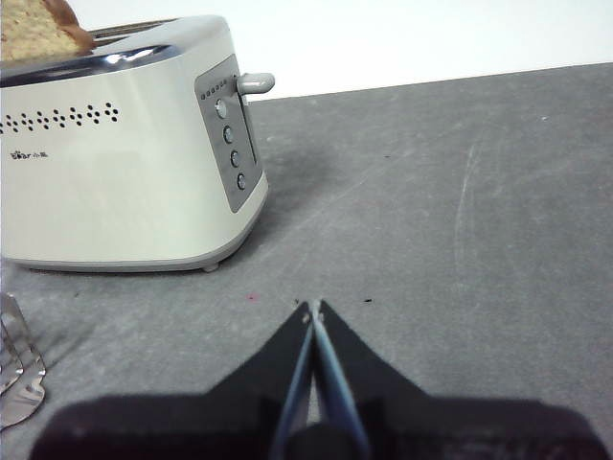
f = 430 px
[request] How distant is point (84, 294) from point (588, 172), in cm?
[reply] 46.8
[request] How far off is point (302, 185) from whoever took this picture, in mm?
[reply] 481
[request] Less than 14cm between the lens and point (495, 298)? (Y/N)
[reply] N.
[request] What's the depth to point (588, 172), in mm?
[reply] 407
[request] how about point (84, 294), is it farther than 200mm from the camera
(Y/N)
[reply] Y.
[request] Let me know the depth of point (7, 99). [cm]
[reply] 29.3
